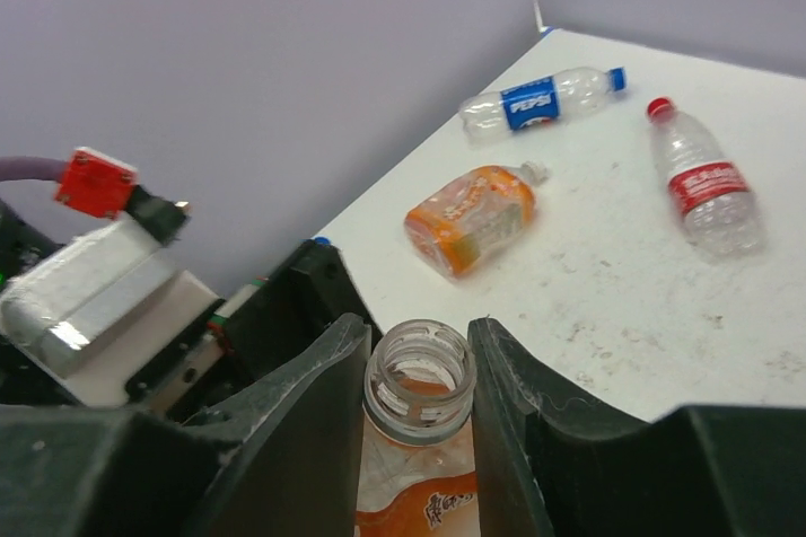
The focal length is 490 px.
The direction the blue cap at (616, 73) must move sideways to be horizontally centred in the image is left.
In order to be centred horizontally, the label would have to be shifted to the left.
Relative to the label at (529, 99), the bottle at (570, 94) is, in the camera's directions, 57 mm to the right, 8 mm up and 1 mm back.
